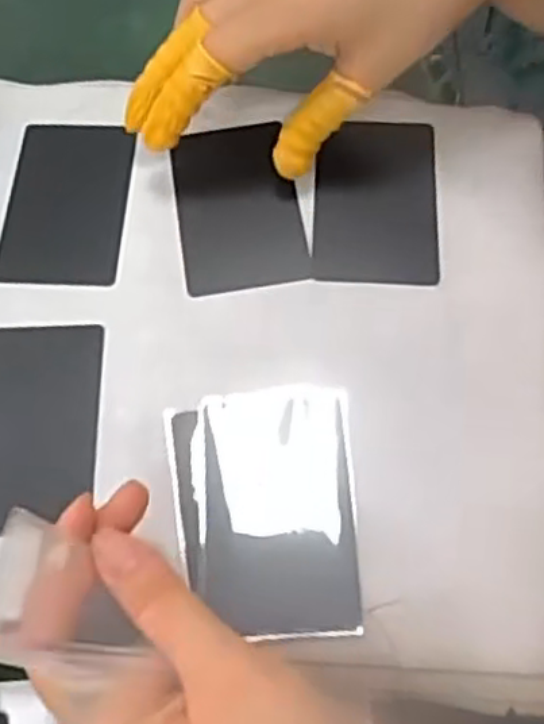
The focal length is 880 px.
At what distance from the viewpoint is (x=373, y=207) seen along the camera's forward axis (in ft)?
1.260

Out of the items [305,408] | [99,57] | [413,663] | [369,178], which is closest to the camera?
[413,663]

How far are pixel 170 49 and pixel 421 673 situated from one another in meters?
0.258

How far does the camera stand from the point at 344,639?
0.319m

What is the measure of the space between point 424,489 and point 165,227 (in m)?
0.155

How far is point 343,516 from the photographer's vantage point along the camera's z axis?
336 mm

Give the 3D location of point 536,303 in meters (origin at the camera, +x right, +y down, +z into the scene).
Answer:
(0.108, -0.025, 0.362)

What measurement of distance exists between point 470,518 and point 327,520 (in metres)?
0.053

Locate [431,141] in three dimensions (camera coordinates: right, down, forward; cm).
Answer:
(7.3, -10.2, 39.7)

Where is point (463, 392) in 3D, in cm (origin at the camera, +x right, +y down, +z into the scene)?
(7.6, 1.1, 35.3)

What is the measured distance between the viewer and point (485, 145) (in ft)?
1.304

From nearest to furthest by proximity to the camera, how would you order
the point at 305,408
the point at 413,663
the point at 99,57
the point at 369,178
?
the point at 413,663 < the point at 305,408 < the point at 369,178 < the point at 99,57

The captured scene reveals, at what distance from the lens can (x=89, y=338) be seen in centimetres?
36.4

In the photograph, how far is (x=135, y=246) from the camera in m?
0.378

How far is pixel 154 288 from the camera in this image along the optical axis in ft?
1.214

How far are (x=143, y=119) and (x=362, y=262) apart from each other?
11.2 cm

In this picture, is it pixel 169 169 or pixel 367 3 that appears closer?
pixel 367 3

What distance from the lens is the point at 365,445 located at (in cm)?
34.4

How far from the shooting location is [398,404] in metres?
0.350

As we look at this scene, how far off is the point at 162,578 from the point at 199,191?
0.603 feet

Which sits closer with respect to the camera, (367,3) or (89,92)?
(367,3)

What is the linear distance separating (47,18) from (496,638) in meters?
0.407

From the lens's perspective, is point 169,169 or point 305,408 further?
point 169,169
